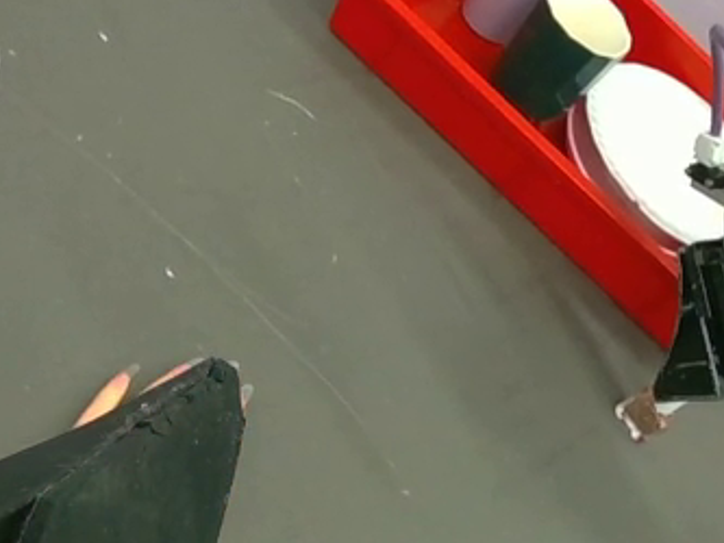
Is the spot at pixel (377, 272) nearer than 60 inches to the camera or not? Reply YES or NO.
YES
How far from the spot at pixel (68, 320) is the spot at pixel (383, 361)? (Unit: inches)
7.6 inches
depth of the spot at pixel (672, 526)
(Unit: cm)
59.5 centimeters
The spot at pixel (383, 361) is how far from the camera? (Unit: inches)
22.5 inches
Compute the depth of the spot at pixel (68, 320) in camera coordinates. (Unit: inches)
19.8 inches
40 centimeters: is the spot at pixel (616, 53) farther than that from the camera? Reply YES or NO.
YES
